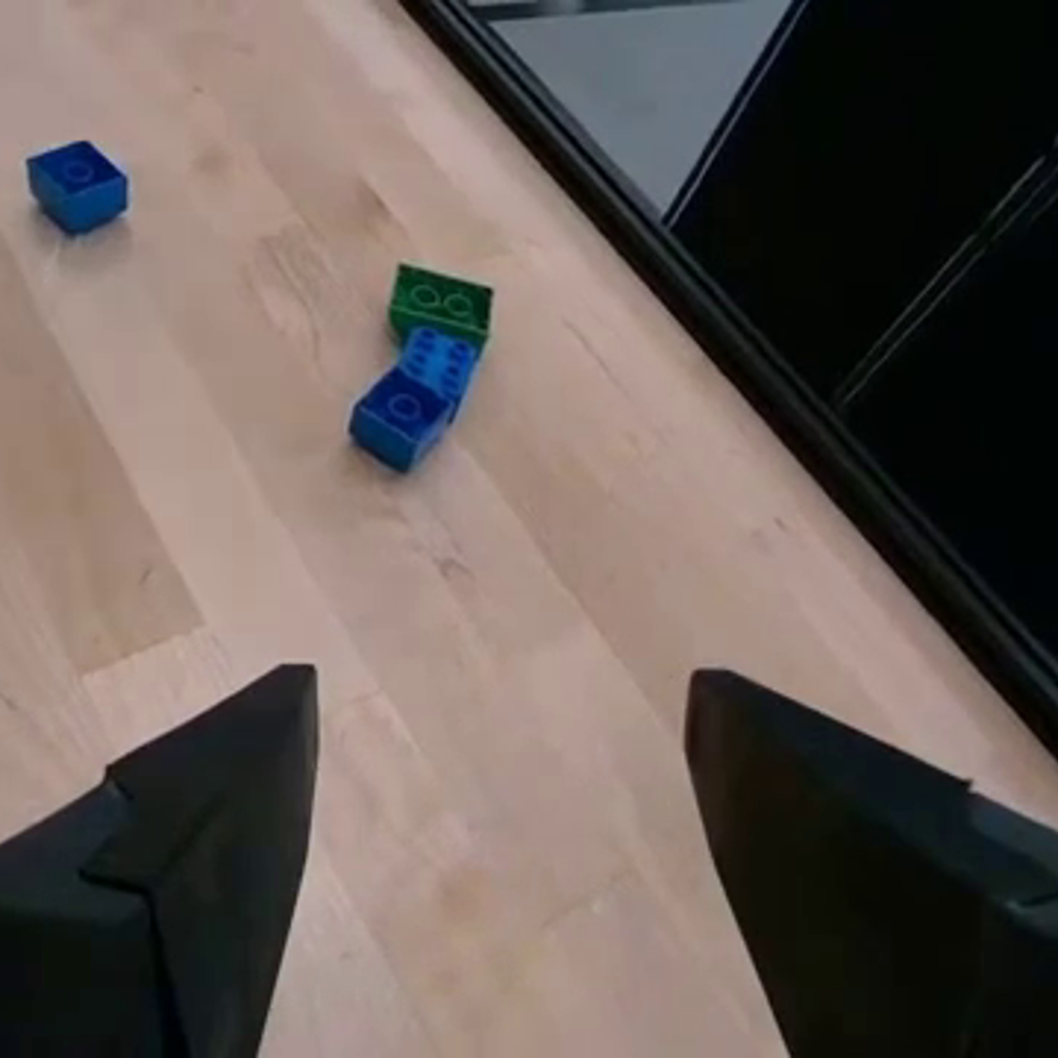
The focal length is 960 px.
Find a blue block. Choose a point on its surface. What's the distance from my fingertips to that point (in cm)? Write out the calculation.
Where the fingertips would meet: pixel (518, 700), depth: about 10.9 cm
Blue block: pixel (77, 180), depth: about 42.7 cm
Forward = object depth - fingertip depth = 42.7 - 10.9 = 31.8 cm
Right of the fingertips: about -16.8 cm
Down from the fingertips: about -17.9 cm
Total distance = sqrt(forward^2 + right^2 + down^2) = sqrt(31.8^2 + (-16.8)^2 + (-17.9)^2) = 40.2 cm
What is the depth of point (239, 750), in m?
0.079
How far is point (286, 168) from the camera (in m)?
0.500
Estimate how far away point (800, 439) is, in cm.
47.1
